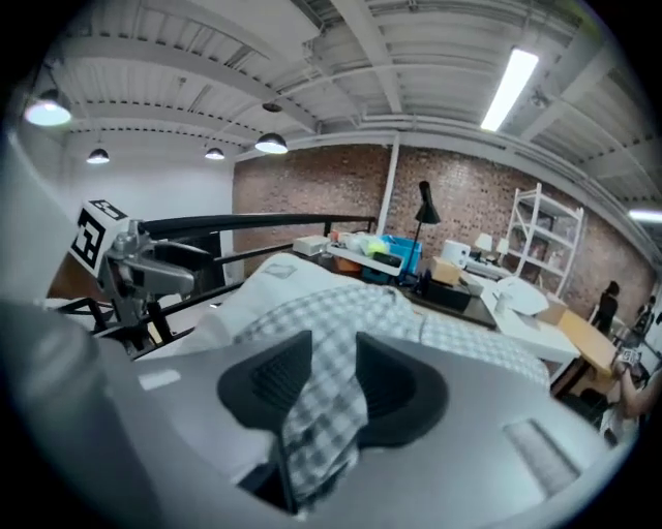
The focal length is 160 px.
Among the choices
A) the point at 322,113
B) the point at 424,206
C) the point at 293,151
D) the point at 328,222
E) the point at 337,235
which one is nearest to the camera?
the point at 424,206

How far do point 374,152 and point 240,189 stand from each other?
5003 mm

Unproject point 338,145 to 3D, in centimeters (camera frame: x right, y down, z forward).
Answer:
(12.0, -240.9, 290.3)

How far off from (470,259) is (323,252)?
1899 mm

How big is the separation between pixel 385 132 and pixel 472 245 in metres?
2.422

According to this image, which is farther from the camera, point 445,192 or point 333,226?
point 333,226

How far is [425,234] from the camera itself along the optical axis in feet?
8.041

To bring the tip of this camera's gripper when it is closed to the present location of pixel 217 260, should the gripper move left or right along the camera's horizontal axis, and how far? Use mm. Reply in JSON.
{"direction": "left", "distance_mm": 596}

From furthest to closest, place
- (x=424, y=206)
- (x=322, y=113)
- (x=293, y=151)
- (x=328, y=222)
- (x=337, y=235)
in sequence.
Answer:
1. (x=293, y=151)
2. (x=322, y=113)
3. (x=328, y=222)
4. (x=337, y=235)
5. (x=424, y=206)

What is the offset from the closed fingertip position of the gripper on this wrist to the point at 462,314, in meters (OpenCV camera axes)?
(0.557, 0.187, 0.423)

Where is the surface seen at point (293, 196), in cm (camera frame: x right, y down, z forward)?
(-102.7, -158.4, 381.0)

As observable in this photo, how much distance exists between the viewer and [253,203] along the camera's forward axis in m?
4.766

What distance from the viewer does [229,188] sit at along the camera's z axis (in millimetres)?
5215

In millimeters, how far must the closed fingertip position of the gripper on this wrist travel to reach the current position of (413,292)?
687

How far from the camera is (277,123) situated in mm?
3059

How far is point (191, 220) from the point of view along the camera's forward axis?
518 mm

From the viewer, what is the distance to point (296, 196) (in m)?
3.756

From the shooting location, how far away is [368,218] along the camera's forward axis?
2547mm

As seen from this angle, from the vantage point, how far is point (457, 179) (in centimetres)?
198.3

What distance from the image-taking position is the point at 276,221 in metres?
0.952

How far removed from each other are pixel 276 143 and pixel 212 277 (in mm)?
5554

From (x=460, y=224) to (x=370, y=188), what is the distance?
1.715 m

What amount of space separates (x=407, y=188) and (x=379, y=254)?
2.331 metres

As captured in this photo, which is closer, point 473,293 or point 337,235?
point 473,293

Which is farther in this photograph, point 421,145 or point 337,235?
point 421,145

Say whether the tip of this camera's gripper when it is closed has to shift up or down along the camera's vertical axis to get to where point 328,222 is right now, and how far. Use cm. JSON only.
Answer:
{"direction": "up", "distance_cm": 40.2}

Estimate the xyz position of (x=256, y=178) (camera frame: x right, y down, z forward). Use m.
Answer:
(-2.532, -2.630, 4.505)
